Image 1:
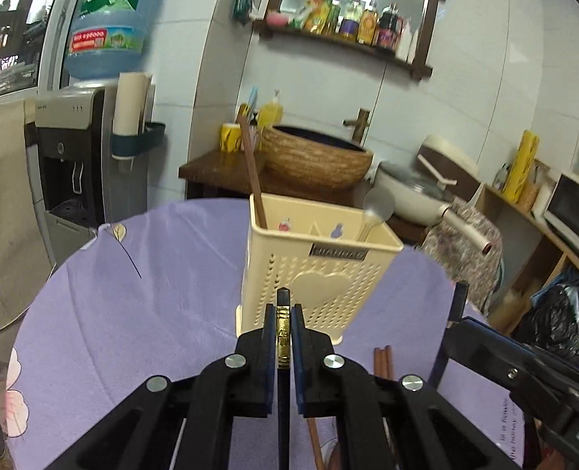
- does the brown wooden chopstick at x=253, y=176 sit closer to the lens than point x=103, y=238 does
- yes
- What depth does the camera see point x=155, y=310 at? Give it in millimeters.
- 271 mm
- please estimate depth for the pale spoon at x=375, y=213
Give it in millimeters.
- 263 mm
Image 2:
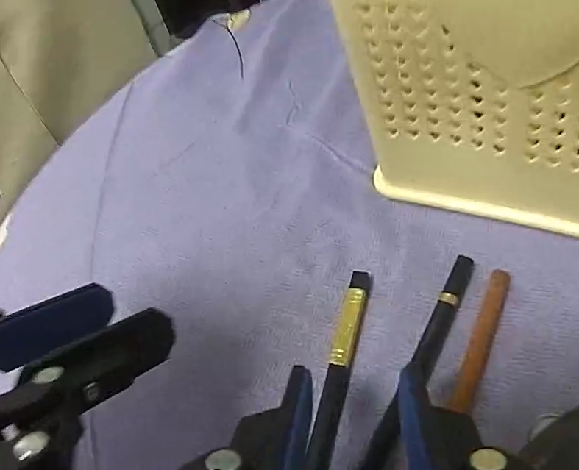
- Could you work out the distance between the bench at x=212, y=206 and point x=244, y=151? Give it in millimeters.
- 42 mm
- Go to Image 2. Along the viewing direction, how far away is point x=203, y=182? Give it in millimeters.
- 255 mm
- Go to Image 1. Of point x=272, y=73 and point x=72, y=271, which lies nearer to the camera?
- point x=72, y=271
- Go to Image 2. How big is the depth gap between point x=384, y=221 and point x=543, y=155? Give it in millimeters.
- 54 mm
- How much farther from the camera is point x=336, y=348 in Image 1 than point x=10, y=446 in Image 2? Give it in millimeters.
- 225 mm
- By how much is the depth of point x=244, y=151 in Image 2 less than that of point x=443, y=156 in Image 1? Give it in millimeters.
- 543 mm
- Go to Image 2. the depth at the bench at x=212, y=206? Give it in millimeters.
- 240 mm
